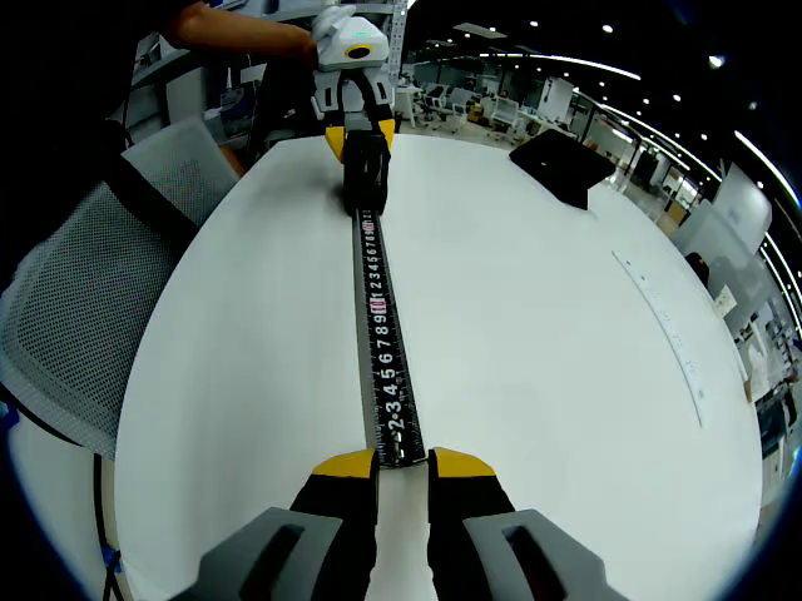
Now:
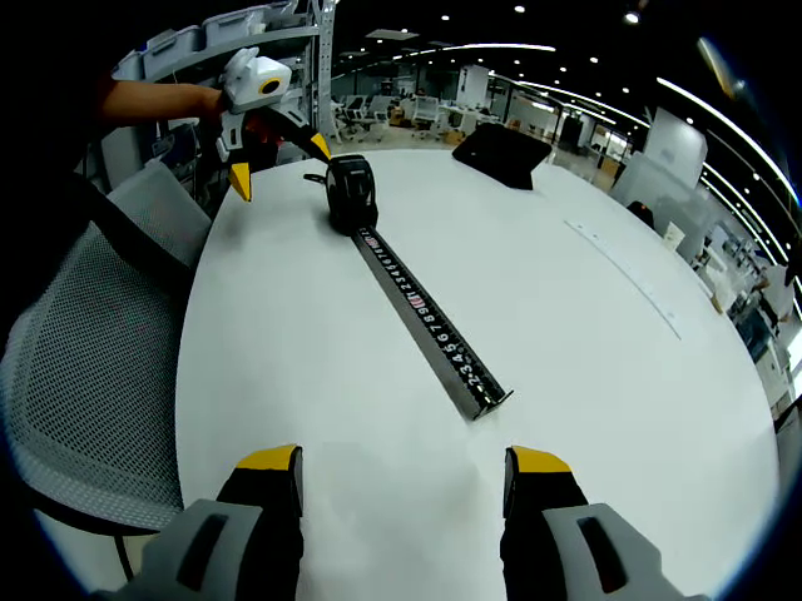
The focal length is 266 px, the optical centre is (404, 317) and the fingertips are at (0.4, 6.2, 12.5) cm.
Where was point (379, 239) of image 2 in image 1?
[376, 225]
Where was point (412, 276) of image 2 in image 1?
[389, 275]
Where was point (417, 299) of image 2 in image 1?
[381, 304]
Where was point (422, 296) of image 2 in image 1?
[388, 301]
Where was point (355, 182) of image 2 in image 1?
[363, 158]
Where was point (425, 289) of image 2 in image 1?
[394, 294]
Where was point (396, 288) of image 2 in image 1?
[363, 285]
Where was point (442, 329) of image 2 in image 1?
[390, 348]
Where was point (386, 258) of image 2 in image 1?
[373, 248]
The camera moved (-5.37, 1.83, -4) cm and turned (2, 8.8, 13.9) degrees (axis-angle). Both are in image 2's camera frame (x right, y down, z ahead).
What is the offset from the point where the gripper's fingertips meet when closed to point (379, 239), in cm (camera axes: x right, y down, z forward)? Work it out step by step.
Same point in image 1: (376, 225)
Lens distortion: small
Without the rotation = (376, 225) rotated by (-2, -8.8, -13.9) degrees = (314, 247)
Shift in x = 314 − 379 = -65 px
Pixels from centre = 314 − 404 = -90 px
Depth = (focal length × move right − pixels from centre × move ahead) / shift = (266 × (-5.37) − (-90) × (-4)) / (-65) = (-1428.42 − 360) / (-65) = -1788.42 / (-65) = 27.5 cm
Right of the camera ≈ -2.7 cm
Down from the camera ≈ -8.3 cm
Offset = (right, down, depth) − fingertips = (-2.7, -8.3, 27.5) − (0.4, 6.2, 12.5) = (-3.1, -14.5, 15.0) cm
If I closed now, would that point be between the fingertips? no
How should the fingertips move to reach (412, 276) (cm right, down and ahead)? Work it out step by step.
Same point in image 1: (389, 275)
Lens distortion: small
Without the rotation = (389, 275) rotated by (-2, -8.8, -13.9) degrees = (339, 293)
Shift in x = 339 − 412 = -73 px
Pixels from centre = 339 − 404 = -65 px
Depth = (focal length × move right − pixels from centre × move ahead) / shift = (266 × (-5.37) − (-65) × (-4)) / (-73) = (-1428.42 − 260) / (-73) = -1688.42 / (-73) = 23.1 cm
Right of the camera = (x − centre x) × depth / focal length = (412 − 404) × 23.1 / 266 = 0.7 cm
Down from the camera = (y − centre y) × depth / focal length = (276 − 317) × 23.1 / 266 = -3.6 cm
Offset = (right, down, depth) − fingertips = (0.7, -3.6, 23.1) − (0.4, 6.2, 12.5) = (0.3, -9.8, 10.6) cm
If I closed now, would that point be between the fingertips? no
